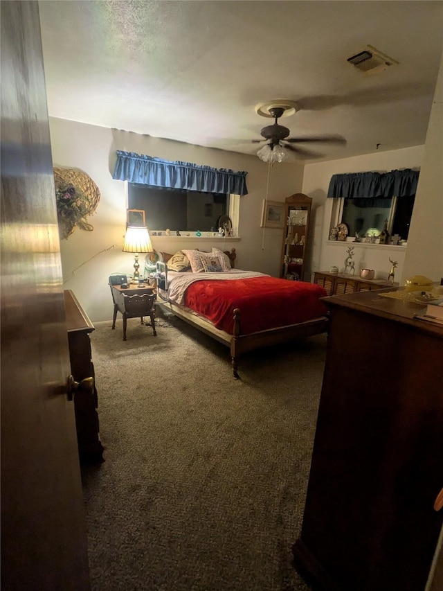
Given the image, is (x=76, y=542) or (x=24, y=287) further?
(x=76, y=542)

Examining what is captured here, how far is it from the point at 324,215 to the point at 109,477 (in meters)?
4.83

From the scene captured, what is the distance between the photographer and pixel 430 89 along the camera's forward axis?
2.35 metres

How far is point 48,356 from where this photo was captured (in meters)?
0.61

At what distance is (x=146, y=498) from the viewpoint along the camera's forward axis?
149 cm

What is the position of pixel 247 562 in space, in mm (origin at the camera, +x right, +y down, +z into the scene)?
(109, 1118, 1241)

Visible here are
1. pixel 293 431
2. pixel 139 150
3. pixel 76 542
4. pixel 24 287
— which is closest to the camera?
pixel 24 287

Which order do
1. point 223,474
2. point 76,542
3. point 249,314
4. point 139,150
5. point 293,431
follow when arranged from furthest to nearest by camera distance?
point 139,150, point 249,314, point 293,431, point 223,474, point 76,542

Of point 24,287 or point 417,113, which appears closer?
point 24,287

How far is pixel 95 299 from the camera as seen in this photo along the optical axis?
3.95m

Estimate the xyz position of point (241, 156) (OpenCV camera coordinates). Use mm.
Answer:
(311, -2194, 4664)

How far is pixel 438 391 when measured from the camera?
0.74 metres

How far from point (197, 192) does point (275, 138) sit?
1.98 metres

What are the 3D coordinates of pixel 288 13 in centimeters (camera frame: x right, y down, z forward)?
(36, -153, 160)

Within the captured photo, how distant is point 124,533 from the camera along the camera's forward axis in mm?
1320

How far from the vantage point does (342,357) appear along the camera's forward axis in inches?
39.4

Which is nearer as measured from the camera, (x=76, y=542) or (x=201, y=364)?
(x=76, y=542)

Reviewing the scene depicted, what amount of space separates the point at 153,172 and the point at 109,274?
1.49m

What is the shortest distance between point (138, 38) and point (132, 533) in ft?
8.84

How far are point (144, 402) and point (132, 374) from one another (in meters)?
0.48

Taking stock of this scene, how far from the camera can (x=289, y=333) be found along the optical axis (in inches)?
119

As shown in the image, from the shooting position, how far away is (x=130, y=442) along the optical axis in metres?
1.87

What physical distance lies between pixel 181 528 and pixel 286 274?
4461mm
